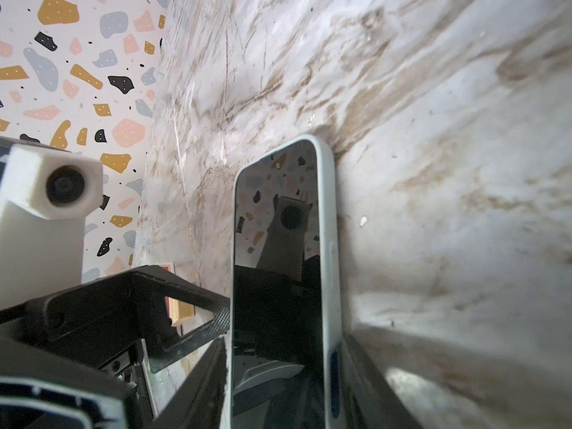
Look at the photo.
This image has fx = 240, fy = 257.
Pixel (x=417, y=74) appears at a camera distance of 85mm.
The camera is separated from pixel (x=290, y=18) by 146mm.
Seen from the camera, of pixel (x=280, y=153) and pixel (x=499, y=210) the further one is pixel (x=280, y=153).
